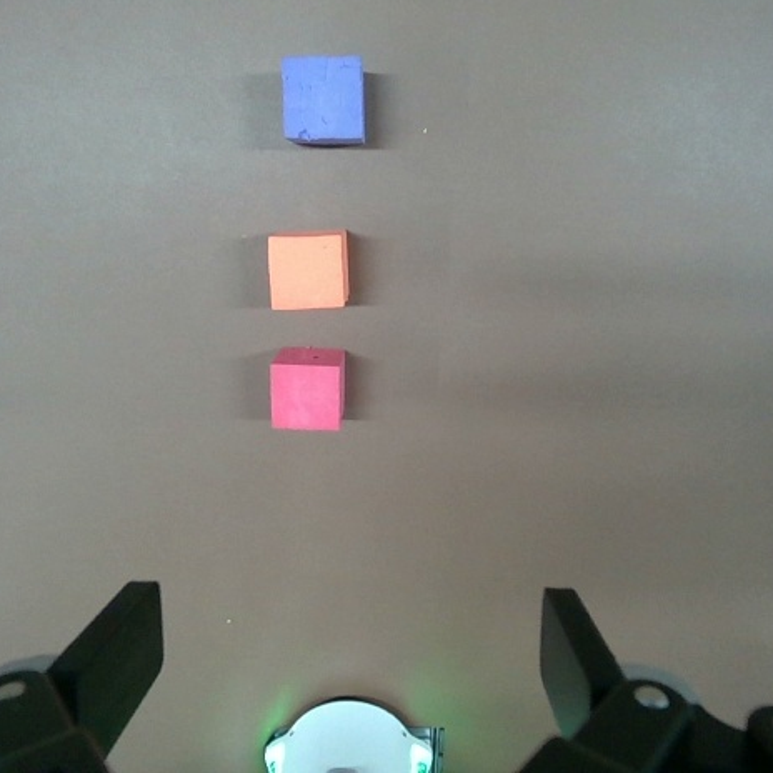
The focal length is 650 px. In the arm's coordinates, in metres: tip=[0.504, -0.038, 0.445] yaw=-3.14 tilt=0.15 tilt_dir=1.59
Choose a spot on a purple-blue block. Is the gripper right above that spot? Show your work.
Purple-blue block: pixel (324, 85)
Spot straight below the gripper: (380, 331)
Error right in the picture ≈ -0.038 m
Error up in the picture ≈ 0.202 m
Picture right, in the arm's axes = (cos(yaw), sin(yaw)) = (cos(-3.14), sin(-3.14)) = (-1.000, -0.002)
Picture up, in the arm's axes = (-sin(yaw), cos(yaw)) = (0.002, -1.000)
Move = error right × picture right + error up × picture up = -0.038 × (-1.000, -0.002) + 0.202 × (0.002, -1.000) = (0.038, -0.202) m
Target = tip + move = (0.504, -0.038) + (0.038, -0.202) = (0.542, -0.240) m
Length of the move = √(0.038² + (-0.202)²) = 0.206 m
Lined up (within 0.02 m)? 0.206 ≥ 0.02, so no
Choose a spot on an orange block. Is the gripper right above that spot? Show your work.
Orange block: pixel (309, 264)
Spot straight below the gripper: (380, 331)
Error right in the picture ≈ -0.055 m
Error up in the picture ≈ 0.068 m
Picture right, in the arm's axes = (cos(yaw), sin(yaw)) = (cos(-3.14), sin(-3.14)) = (-1.000, -0.002)
Picture up, in the arm's axes = (-sin(yaw), cos(yaw)) = (0.002, -1.000)
Move = error right × picture right + error up × picture up = -0.055 × (-1.000, -0.002) + 0.068 × (0.002, -1.000) = (0.055, -0.068) m
Target = tip + move = (0.504, -0.038) + (0.055, -0.068) = (0.559, -0.106) m
Length of the move = √(0.055² + (-0.068)²) = 0.087 m
Lined up (within 0.02 m)? 0.087 ≥ 0.02, so no
